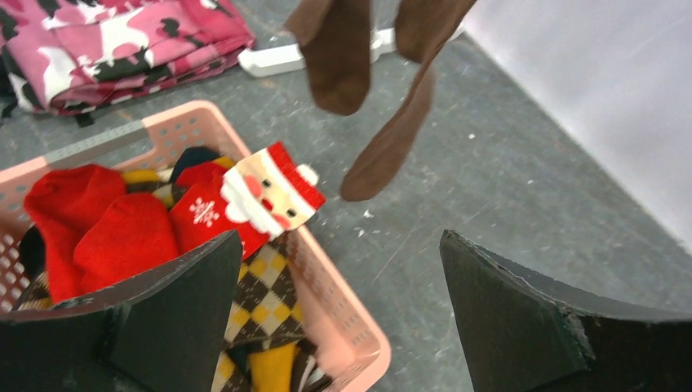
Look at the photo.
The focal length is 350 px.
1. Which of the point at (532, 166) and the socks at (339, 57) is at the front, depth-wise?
The socks at (339, 57).
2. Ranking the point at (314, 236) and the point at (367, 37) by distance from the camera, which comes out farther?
The point at (314, 236).
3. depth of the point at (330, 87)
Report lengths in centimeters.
33.5 centimetres.
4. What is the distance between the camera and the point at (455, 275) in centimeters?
13.0 centimetres.
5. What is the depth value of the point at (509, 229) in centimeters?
42.6 centimetres.
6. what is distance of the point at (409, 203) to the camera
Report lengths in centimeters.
42.2 centimetres.
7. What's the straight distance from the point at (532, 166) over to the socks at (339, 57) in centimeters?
32.7 centimetres.
